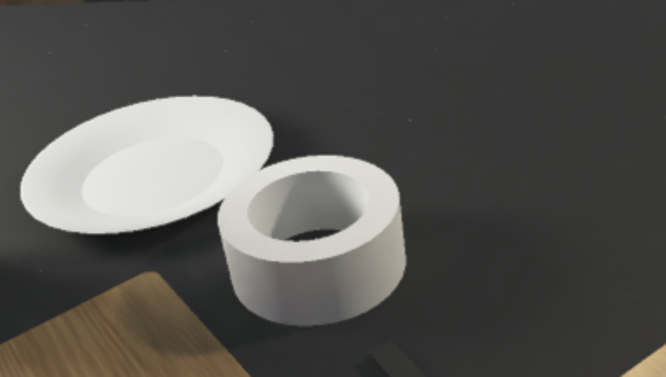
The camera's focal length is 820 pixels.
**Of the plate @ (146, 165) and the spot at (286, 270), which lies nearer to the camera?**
spot at (286, 270)

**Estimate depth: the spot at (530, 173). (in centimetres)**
59.6

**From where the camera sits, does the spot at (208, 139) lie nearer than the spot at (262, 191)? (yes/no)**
no

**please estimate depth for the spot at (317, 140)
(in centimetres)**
67.3

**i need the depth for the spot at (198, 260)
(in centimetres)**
55.9

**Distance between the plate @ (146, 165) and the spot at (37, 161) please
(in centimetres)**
8.9

